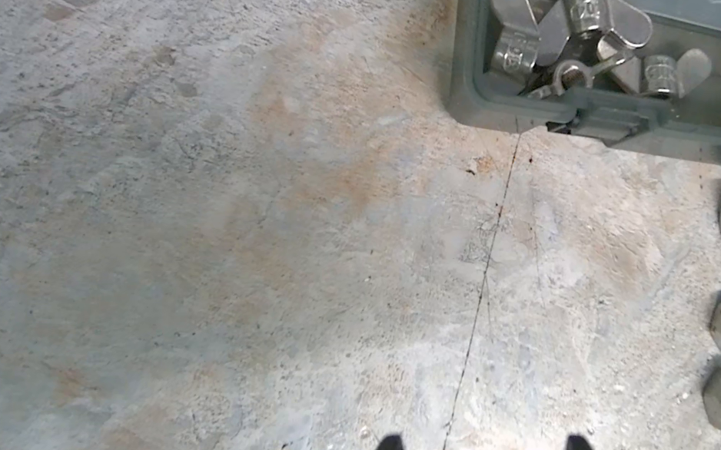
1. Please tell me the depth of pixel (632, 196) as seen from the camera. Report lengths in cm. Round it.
21 centimetres
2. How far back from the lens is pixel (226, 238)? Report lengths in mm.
197 millimetres
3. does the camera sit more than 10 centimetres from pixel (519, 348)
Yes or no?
yes
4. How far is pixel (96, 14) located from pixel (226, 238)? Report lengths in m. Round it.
0.08 metres
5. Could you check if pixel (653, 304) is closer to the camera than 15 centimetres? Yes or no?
no
